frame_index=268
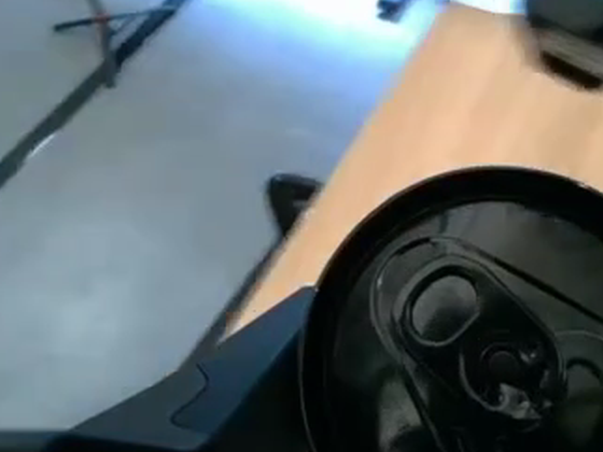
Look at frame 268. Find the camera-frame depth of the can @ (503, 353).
8.4 centimetres
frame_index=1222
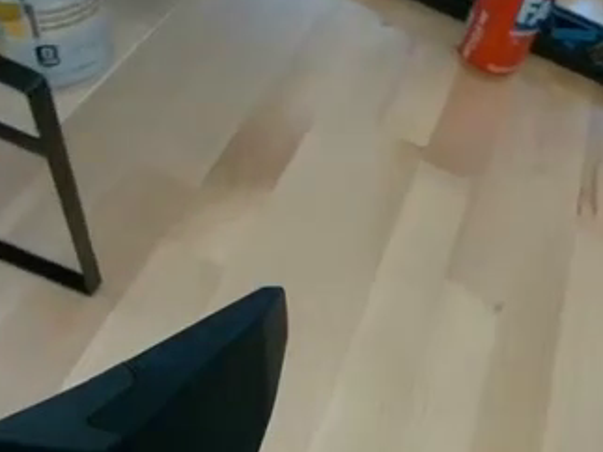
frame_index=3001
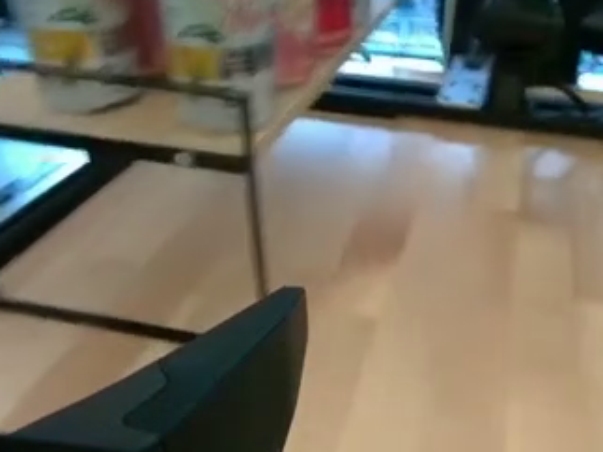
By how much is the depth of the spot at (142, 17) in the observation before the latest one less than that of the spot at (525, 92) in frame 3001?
35.7 centimetres
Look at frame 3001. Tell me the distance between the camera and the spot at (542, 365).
38.0 centimetres
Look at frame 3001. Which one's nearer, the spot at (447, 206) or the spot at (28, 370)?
The spot at (28, 370)
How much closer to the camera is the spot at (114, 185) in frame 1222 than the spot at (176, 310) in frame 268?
108.2 centimetres
